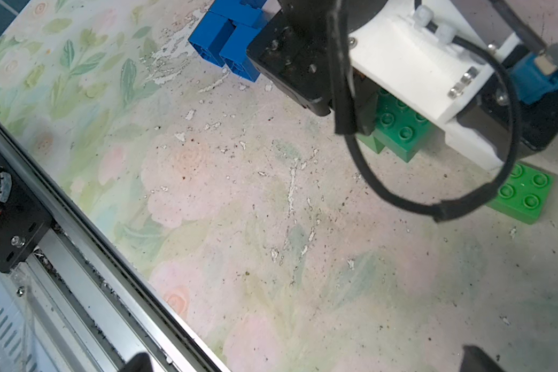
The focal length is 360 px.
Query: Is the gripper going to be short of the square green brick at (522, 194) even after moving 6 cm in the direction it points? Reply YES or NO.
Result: YES.
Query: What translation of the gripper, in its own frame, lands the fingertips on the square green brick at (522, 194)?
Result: 15.5 cm to the right; 4.6 cm down; 15.3 cm forward.
